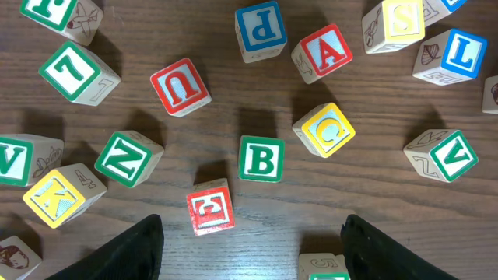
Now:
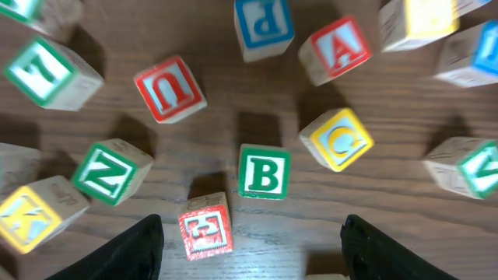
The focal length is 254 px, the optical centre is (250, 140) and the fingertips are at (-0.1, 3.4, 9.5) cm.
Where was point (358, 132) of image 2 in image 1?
[342, 123]
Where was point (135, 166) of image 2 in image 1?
[150, 152]
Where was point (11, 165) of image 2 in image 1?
[41, 152]
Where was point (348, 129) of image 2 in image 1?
[334, 120]
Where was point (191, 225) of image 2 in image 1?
[198, 205]
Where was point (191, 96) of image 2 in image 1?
[198, 92]
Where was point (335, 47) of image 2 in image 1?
[322, 51]
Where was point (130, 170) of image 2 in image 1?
[145, 156]
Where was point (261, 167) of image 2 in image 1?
[259, 153]
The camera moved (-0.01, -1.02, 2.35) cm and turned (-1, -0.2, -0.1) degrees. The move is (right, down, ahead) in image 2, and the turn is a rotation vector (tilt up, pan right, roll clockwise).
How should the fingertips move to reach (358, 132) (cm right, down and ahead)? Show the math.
In image 1: (342, 123)
Lens distortion: small
Corrected for the turn = (342, 123) rotated by (1, 0.2, 0.1) degrees = (343, 119)
Parallax in x = 343 - 358 = -15 px
Pixels from centre = 343 - 250 = 93 px
Depth = (focal length * move right - pixels from centre * move ahead) / parallax = (254 * (-0.01) - 93 * 2.35) / (-15) = (-2.54 - 218.55) / (-15) = -221.09 / (-15) = 14.7 cm
Right of the camera = (x - centre x) * depth / focal length = (358 - 250) * 14.7 / 254 = 6.3 cm
Down from the camera = (y - centre y) * depth / focal length = (132 - 140) * 14.7 / 254 = -0.5 cm
Offset = (right, down, depth) - fingertips = (6.3, -0.5, 14.7) - (-0.1, 3.4, 9.5) = (6.4, -3.9, 5.2) cm
Between the fingers? no
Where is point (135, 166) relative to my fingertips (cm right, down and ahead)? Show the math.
In image 1: (150, 152)
Lens distortion: small
Corrected for the turn = (150, 152) rotated by (1, 0.2, 0.1) degrees = (151, 147)
Parallax in y = 147 - 166 = -19 px
Pixels from centre = 147 - 140 = 7 px
Depth = (focal length * move down - pixels from centre * move ahead) / parallax = (254 * (-1.02) - 7 * 2.35) / (-19) = (-259.08 - 16.45) / (-19) = -275.53 / (-19) = 14.5 cm
Right of the camera = (x - centre x) * depth / focal length = (135 - 250) * 14.5 / 254 = -6.6 cm
Down from the camera = (y - centre y) * depth / focal length = (166 - 140) * 14.5 / 254 = 1.5 cm
Offset = (right, down, depth) - fingertips = (-6.6, 1.5, 14.5) - (-0.1, 3.4, 9.5) = (-6.5, -1.9, 5.0) cm
Between the fingers? no
